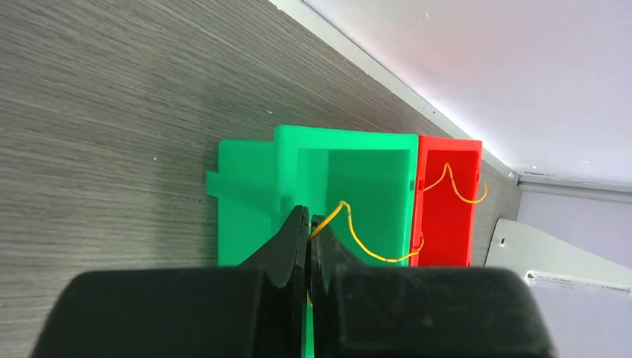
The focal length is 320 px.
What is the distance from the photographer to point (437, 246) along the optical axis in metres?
0.333

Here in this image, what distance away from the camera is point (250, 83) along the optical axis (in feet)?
0.699

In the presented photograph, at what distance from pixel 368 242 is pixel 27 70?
0.721 feet

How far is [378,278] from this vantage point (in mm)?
34

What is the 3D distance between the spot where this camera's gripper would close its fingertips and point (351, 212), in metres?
0.112

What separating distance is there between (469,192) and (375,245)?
12.7 cm

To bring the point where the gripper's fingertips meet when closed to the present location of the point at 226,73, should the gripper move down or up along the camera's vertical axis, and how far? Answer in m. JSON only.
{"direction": "up", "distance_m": 0.085}

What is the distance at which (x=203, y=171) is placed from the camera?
0.649 feet

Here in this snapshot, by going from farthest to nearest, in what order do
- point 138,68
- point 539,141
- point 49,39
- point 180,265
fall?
point 539,141 > point 180,265 > point 138,68 > point 49,39

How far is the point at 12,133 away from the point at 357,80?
0.233 metres

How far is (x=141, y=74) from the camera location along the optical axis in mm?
168

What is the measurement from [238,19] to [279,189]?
0.409 ft

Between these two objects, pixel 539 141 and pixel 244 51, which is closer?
pixel 244 51

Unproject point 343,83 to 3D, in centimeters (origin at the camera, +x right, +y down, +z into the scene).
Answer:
(2.3, -8.2, 27.3)

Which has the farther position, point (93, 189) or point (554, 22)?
point (554, 22)

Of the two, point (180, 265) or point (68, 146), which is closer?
point (68, 146)

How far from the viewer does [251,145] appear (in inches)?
6.76

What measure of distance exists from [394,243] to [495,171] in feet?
1.371

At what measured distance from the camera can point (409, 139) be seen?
0.210 m

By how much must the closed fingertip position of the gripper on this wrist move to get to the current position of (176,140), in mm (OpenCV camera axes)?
(-77, -41, 35)

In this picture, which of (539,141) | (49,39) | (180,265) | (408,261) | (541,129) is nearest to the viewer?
(49,39)

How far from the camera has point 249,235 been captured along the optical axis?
0.564 ft

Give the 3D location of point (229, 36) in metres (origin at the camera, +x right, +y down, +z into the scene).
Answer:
(-0.054, -0.089, 0.199)

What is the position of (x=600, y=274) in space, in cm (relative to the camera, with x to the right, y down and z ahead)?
(43.9, 14.6, 49.3)

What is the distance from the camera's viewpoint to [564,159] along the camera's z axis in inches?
20.09

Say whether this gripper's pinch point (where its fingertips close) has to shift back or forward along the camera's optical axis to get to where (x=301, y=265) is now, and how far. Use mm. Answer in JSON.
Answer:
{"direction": "back", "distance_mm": 65}

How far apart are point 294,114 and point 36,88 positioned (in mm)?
147
